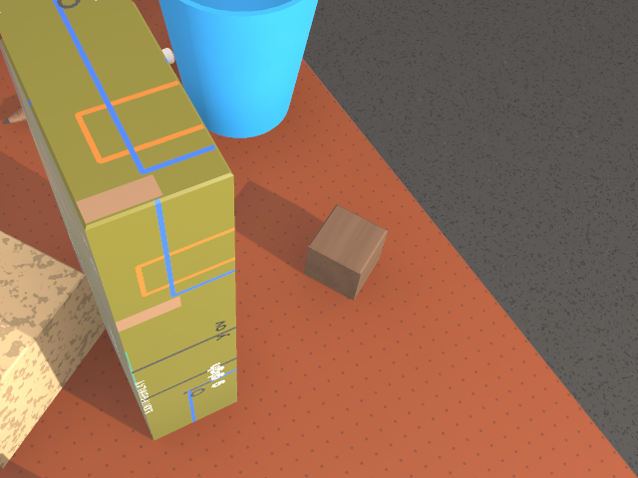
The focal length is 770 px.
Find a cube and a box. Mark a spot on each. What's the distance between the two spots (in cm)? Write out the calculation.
Cube: at (344, 251), depth ≈ 37.8 cm
Box: at (134, 196), depth ≈ 20.2 cm
Offset in the image plane ≈ 6.4 cm
Depth offset = 37.8 − 20.2 = 17.6 cm
Straight-line distance = √(offset in the image plane² + depth offset²) = √(6.4² + 17.6²) = 18.7 cm
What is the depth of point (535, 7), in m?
1.534
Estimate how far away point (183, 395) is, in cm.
32.4
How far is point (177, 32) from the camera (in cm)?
38.0
